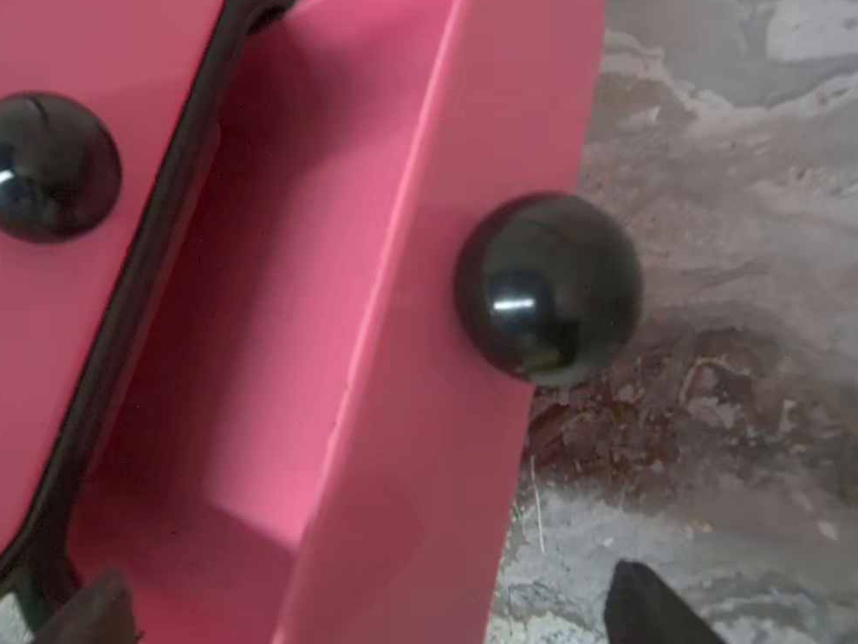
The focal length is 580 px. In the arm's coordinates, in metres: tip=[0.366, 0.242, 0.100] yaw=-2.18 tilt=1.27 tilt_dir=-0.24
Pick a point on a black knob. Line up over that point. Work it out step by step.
Black knob: at (38, 159)
Going straight down, the gripper lands at: (381, 600)
Offset right in the picture ≈ -0.024 m
Offset up in the picture ≈ 0.068 m
Picture right, in the arm's axes = (cos(yaw), sin(yaw)) = (cos(-2.18), sin(-2.18)) = (-0.572, -0.820)
Picture up, in the arm's axes = (-sin(yaw), cos(yaw)) = (0.820, -0.572)
Move = offset right · picture right + offset up · picture up = -0.024 · (-0.572, -0.820) + 0.068 · (0.820, -0.572) = (0.069, -0.019) m
Target = tip + move = (0.366, 0.242) + (0.069, -0.019) = (0.435, 0.223) m
Length of the move = √(0.069² + (-0.019)²) = 0.072 m
Lined up before moving (within 0.02 m)? 0.072 ≥ 0.02, so no
